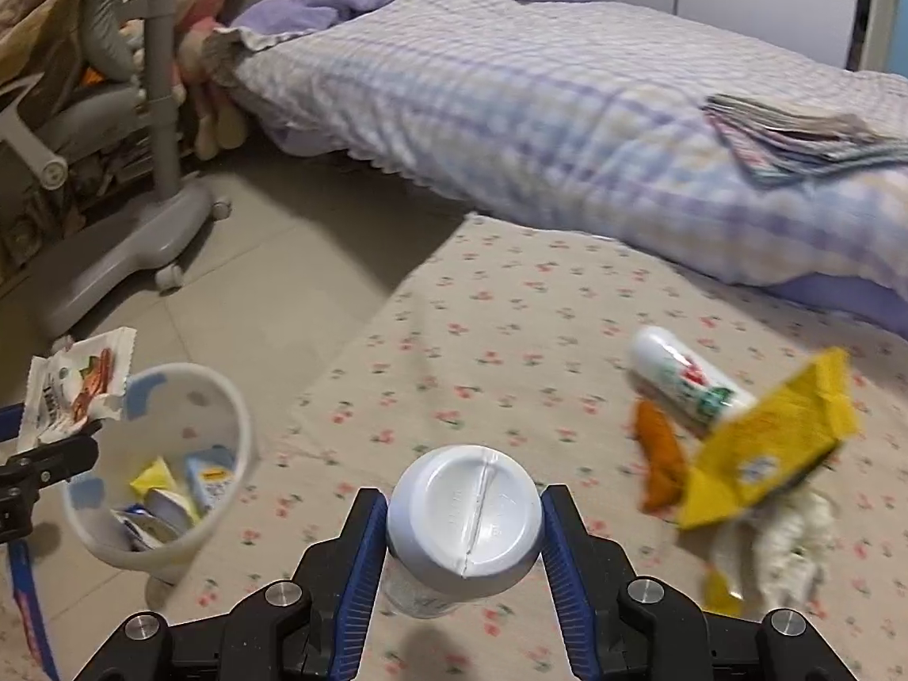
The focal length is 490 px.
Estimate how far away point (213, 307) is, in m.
0.918
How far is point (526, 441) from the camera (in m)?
0.307
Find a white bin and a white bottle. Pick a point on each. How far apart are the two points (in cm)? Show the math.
White bin: pixel (177, 407), depth: about 41.0 cm
White bottle: pixel (463, 518), depth: about 10.4 cm
Offset in the image plane: about 27.5 cm
Depth offset = 41.0 - 10.4 = 30.6 cm
Total distance = sqrt(offset in the image plane^2 + depth offset^2) = sqrt(27.5^2 + 30.6^2) = 41.1 cm
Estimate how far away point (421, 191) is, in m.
1.056
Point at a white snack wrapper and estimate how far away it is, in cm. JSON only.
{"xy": [75, 386], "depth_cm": 19.9}
